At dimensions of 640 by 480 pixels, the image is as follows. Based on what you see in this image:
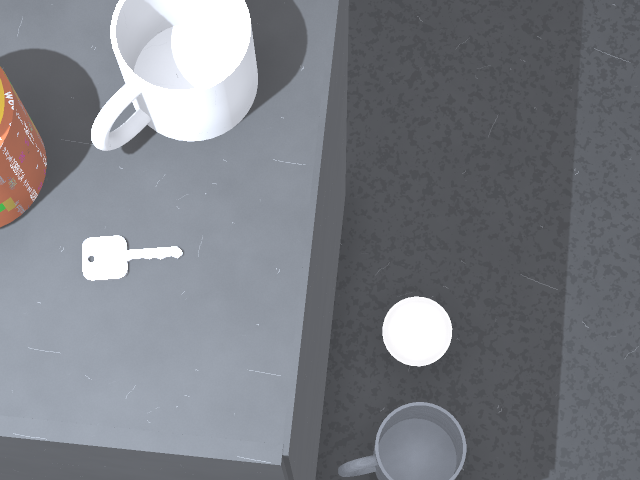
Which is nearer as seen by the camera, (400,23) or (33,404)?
(33,404)

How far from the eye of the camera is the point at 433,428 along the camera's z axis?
145.2cm

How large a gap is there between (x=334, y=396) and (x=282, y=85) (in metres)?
0.629

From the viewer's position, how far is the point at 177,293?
0.854 meters

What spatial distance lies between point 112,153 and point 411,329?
1.944ft

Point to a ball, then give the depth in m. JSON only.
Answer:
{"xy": [417, 331], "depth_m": 1.414}

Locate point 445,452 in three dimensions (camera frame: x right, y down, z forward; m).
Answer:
(0.123, 0.208, 1.445)

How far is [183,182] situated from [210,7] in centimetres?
10.4

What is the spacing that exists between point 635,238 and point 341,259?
301mm

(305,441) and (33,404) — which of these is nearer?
(33,404)

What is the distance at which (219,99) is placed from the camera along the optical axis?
83.0cm

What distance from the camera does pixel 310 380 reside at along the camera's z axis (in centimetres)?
105.4

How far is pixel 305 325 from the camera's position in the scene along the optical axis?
88.4 cm

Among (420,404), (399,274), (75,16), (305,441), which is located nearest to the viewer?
(75,16)

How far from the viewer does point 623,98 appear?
154.9cm

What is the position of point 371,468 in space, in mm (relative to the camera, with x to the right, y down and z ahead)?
(50, 220, 1421)

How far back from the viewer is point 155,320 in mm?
850

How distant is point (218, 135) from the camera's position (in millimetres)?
880
